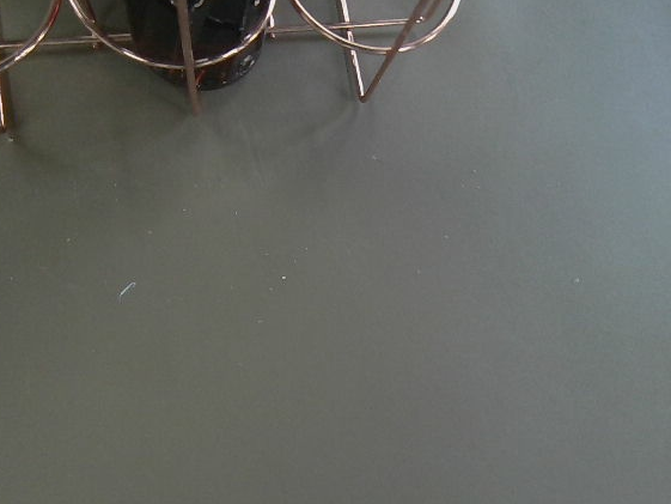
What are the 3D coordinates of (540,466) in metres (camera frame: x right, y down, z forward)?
(0.112, 0.117, 0.301)

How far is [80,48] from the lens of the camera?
0.285 m

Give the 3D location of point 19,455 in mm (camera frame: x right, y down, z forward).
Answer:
(-144, 93, 254)

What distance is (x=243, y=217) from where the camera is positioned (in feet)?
0.948

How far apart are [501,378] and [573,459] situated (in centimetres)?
6.1

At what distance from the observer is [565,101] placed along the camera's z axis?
33.6cm

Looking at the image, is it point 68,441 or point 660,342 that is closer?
point 68,441

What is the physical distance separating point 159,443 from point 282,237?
0.383 feet

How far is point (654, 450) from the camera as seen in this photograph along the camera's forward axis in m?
0.316

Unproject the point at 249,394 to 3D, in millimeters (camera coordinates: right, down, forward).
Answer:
(-43, 71, 277)

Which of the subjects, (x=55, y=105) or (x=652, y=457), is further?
(x=652, y=457)

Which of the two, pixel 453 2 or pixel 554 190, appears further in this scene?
pixel 554 190

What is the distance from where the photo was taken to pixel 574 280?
12.62 inches

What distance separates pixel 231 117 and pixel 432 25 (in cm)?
13.0

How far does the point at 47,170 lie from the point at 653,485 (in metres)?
0.368

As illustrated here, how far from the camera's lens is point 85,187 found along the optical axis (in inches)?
10.85

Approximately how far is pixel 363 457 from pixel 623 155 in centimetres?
23.8

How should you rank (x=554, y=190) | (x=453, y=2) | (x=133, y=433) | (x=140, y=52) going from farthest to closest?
(x=554, y=190) → (x=453, y=2) → (x=133, y=433) → (x=140, y=52)

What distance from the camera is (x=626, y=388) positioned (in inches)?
12.50

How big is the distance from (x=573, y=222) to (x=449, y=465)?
6.17 inches

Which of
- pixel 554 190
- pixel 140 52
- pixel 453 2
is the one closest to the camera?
pixel 140 52

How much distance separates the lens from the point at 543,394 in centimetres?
30.7

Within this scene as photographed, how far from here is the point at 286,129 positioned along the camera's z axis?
0.984ft
